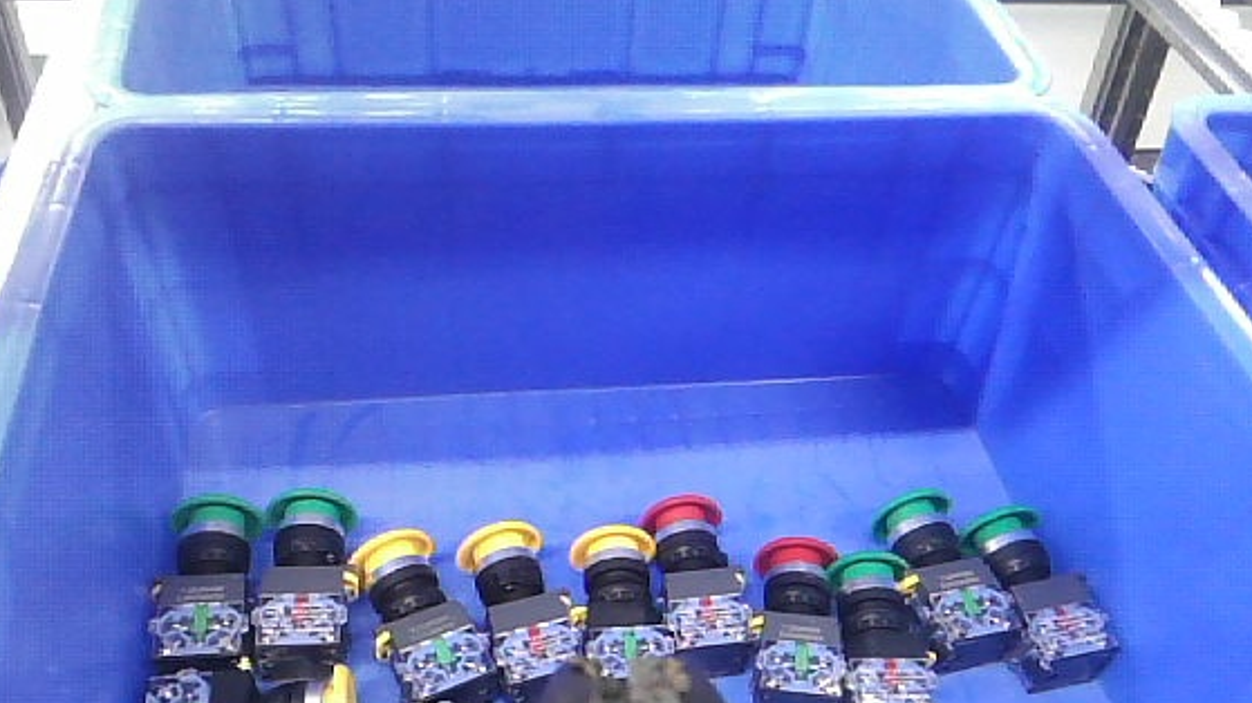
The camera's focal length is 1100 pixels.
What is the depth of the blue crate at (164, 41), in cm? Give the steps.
Real span ≈ 41.6 cm
Edge pixels: (101, 47), (1024, 47)
Span in the image = 1024 − 101 = 923 px
Distance = focal length × real span / span in the image = 1100 × 41.6 / 923 = 49.6 cm
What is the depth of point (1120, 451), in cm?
45.9
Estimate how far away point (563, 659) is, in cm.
43.8
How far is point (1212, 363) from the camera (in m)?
0.403
